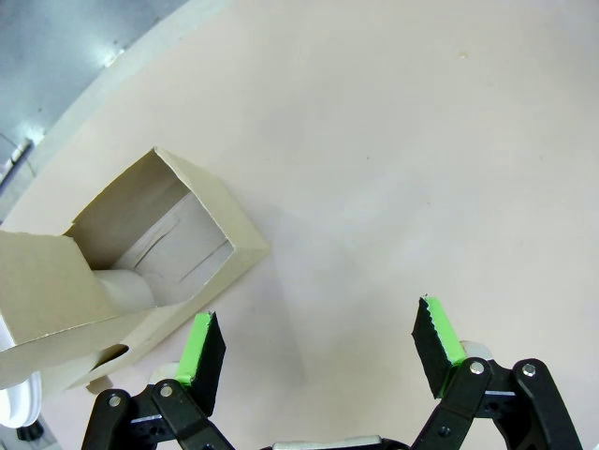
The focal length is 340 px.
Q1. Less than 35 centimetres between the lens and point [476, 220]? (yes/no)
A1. Yes.

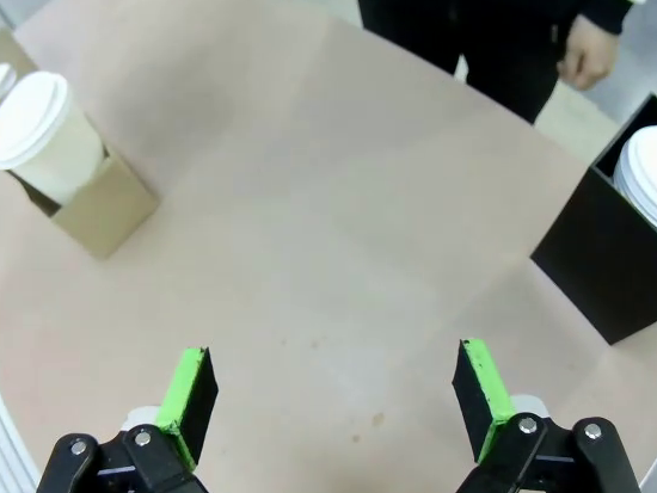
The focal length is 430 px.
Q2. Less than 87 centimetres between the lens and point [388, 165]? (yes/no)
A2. Yes.

